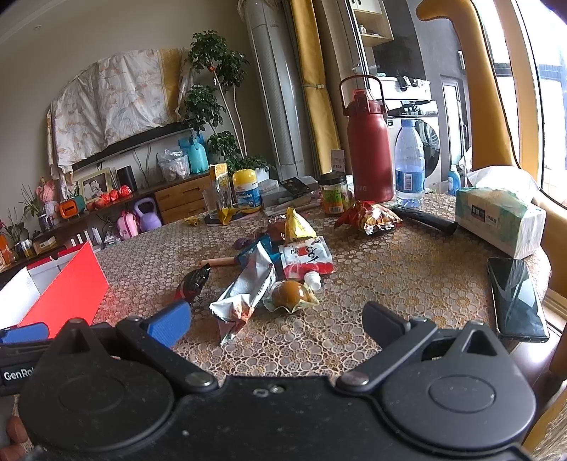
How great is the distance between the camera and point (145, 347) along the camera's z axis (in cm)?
6.7

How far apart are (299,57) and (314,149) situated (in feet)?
2.108

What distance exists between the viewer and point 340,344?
0.816 ft

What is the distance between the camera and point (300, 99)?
1.586 meters

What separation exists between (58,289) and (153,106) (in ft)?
5.760

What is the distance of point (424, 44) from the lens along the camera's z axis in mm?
1472

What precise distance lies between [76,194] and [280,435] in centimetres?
229.5

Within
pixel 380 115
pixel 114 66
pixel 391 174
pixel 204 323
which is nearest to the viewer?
pixel 204 323

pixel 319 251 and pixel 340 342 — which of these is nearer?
pixel 340 342

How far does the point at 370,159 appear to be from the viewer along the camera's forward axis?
1.769 feet

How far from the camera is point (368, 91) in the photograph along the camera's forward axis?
49.0 cm

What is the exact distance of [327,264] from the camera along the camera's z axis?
35.6 centimetres

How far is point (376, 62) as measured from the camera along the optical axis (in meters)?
1.907

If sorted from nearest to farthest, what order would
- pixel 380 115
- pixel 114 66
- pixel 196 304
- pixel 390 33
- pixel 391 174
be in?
pixel 196 304, pixel 380 115, pixel 391 174, pixel 114 66, pixel 390 33

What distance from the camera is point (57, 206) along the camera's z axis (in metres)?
1.558

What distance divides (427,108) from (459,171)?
2.395ft

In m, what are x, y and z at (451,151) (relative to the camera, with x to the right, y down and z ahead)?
(1.557, -0.806, 1.932)

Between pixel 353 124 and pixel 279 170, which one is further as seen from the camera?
pixel 279 170

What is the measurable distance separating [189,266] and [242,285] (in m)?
0.191

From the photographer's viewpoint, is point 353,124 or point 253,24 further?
point 253,24

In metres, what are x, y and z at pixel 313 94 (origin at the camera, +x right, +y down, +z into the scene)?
(0.219, -0.935, 1.506)

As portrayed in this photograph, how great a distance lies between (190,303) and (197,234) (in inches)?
11.32

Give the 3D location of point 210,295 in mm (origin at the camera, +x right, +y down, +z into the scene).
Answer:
(-100, 80, 374)
